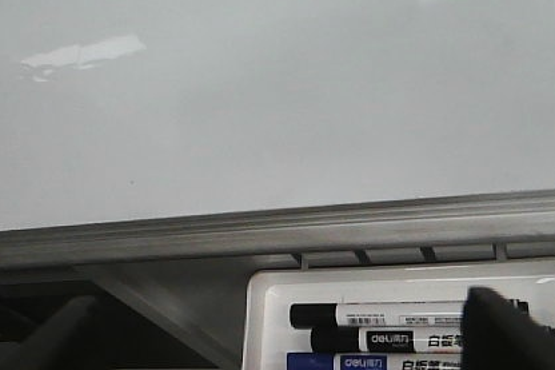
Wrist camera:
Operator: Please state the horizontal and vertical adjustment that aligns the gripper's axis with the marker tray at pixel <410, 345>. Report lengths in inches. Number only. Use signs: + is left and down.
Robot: -3.2, 6.8
